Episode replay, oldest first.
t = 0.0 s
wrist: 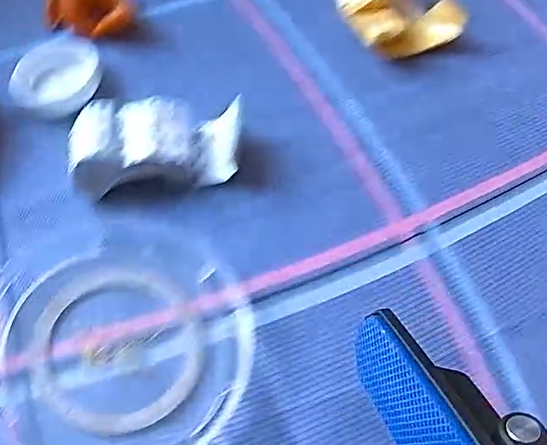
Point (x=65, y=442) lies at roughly 0.14 metres from the camera.
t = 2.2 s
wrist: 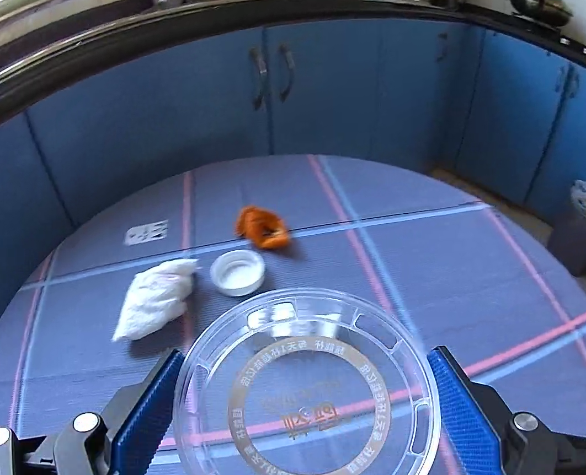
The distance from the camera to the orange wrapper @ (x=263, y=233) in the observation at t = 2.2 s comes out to 0.30 metres.
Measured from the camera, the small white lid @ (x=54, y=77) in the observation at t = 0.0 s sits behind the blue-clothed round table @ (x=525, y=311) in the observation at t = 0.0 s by 0.04 metres.
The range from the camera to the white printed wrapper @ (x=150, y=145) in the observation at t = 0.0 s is 0.18 metres.
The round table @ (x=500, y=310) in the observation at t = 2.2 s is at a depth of 0.24 metres.
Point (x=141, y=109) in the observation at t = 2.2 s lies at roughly 0.39 metres from the camera.
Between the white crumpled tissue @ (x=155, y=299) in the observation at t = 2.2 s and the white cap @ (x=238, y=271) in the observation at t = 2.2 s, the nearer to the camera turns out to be the white crumpled tissue.
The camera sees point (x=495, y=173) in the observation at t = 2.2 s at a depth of 1.31 metres.
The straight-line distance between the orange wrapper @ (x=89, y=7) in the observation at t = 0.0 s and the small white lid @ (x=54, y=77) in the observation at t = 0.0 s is 0.05 metres.
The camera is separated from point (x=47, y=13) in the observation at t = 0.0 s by 0.24 metres.
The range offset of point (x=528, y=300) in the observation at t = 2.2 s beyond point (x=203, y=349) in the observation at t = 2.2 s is 0.12 metres.
